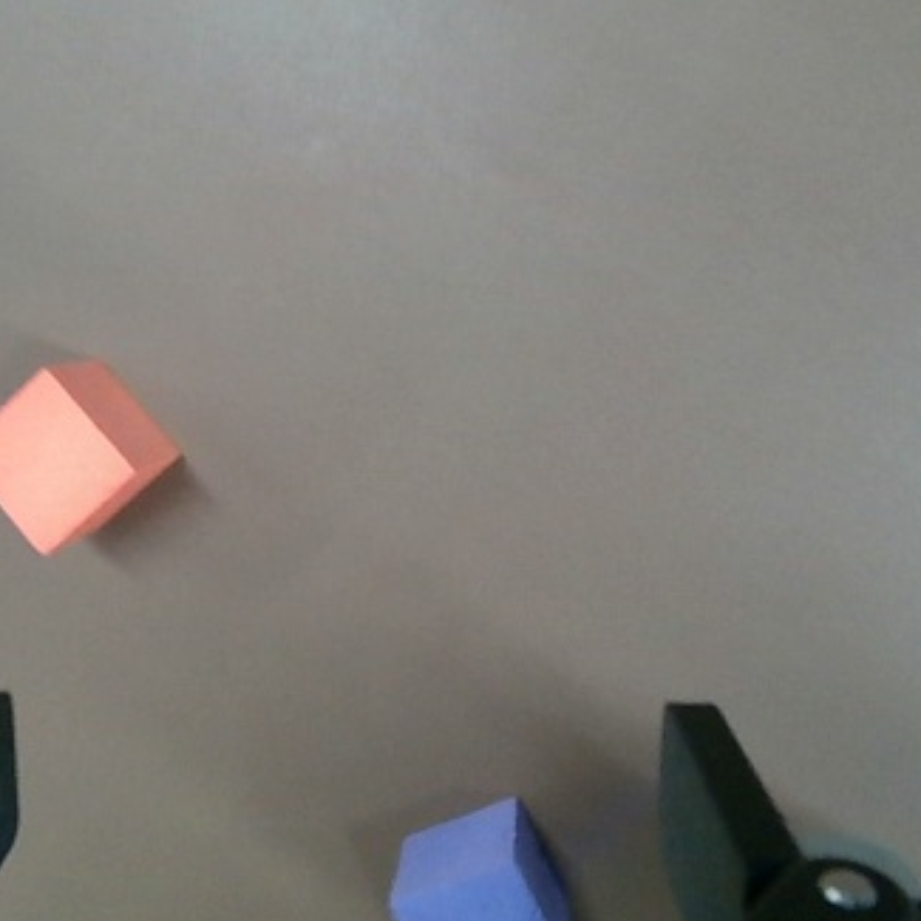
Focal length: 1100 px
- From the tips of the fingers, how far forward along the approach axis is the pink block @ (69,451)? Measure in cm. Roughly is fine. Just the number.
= 32
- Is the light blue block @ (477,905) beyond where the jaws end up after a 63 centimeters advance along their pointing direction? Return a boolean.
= False
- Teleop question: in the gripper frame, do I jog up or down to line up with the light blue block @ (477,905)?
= down
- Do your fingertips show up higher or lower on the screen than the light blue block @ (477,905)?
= Higher
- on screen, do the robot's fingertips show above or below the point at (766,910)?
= Above
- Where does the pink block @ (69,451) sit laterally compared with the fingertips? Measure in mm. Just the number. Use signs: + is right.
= -141
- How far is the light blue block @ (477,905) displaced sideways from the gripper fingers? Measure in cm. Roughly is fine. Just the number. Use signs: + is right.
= +4
